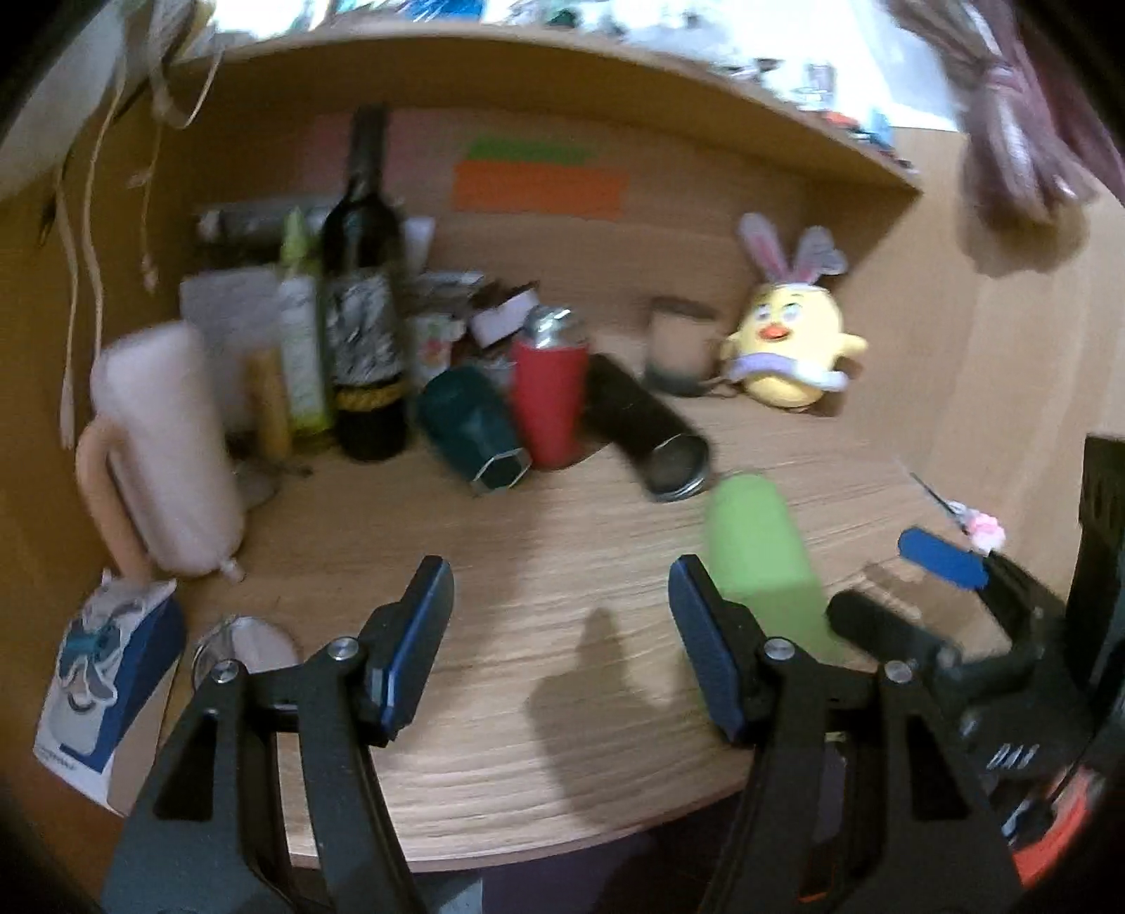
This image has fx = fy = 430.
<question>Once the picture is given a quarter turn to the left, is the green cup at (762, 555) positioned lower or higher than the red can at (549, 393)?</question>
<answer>higher</answer>
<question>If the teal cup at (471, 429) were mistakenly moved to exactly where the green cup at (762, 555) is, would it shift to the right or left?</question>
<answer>right</answer>
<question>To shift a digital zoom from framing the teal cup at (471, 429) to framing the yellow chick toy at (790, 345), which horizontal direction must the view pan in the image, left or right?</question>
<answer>right</answer>
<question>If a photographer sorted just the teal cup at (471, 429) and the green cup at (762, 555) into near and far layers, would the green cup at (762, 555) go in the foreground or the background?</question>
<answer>the foreground</answer>
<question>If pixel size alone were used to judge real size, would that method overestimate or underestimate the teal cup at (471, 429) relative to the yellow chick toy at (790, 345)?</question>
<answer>overestimate</answer>
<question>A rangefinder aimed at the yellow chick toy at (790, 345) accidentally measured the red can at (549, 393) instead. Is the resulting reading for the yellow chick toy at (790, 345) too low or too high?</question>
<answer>too low</answer>
